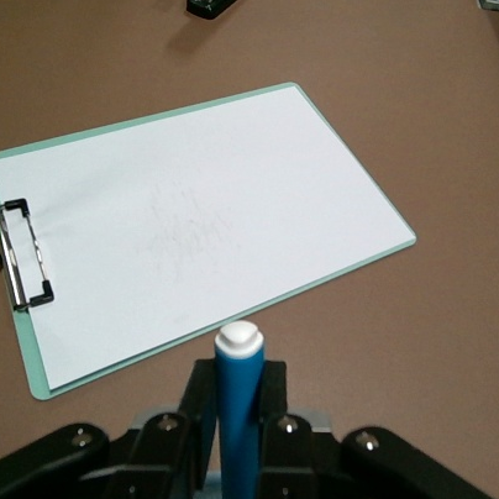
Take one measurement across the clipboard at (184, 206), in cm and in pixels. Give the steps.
Actual span ≈ 30.9 cm
Opposite edges: (7, 281), (341, 140)
Span in pixels = √((341 − 7)² + (281 − 140)²) = 363 px
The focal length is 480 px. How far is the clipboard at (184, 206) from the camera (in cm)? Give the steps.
Distance from the camera = focal length × actual span / span in pixels = 480 × 30.9 / 363 = 40.9 cm
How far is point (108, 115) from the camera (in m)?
0.449
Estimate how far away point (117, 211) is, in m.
0.383
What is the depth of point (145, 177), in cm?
40.7
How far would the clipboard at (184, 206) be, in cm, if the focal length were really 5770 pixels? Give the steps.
Distance from the camera = focal length × actual span / span in pixels = 5770 × 30.9 / 363 = 491.2 cm
